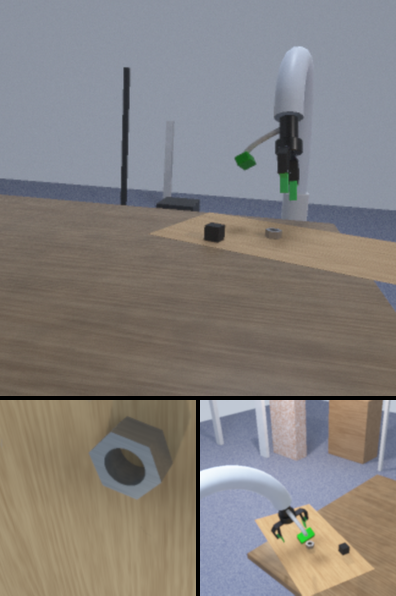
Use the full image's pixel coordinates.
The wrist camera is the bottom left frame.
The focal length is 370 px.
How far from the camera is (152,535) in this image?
0.716 ft

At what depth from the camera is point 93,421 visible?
0.618 ft

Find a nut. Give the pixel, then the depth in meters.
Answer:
(124, 469), 0.188 meters

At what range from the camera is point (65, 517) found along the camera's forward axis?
0.804 feet

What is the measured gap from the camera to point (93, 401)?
0.181 meters

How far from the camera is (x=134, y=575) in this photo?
24.9cm
